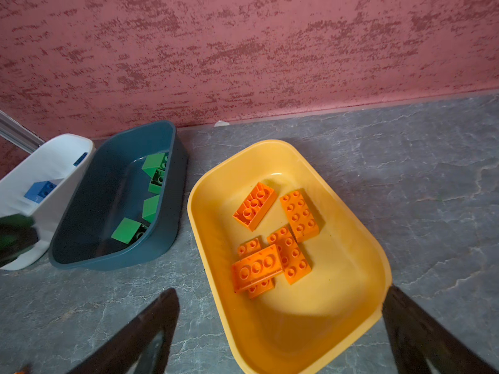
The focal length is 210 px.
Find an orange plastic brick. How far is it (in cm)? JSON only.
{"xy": [305, 229], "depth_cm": 27.2}
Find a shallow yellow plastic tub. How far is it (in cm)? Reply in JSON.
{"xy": [288, 330], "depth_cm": 23.4}
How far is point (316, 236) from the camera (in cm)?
28.3
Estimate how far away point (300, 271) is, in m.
0.255
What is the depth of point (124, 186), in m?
0.413
